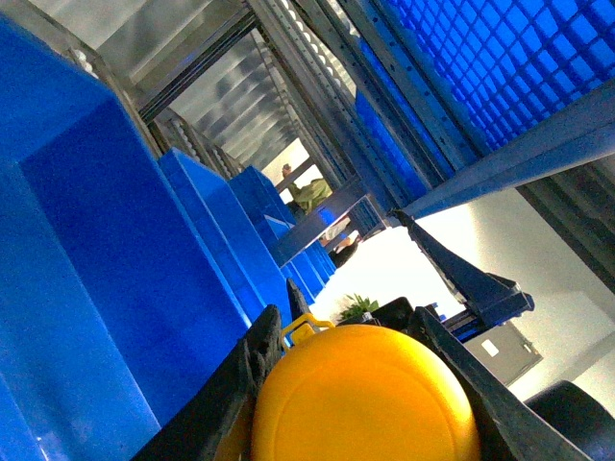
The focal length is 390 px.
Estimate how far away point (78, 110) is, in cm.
42.6
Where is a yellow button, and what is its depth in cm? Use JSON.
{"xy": [365, 398], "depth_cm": 6.3}
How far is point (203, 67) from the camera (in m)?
0.976
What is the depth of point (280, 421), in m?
0.064
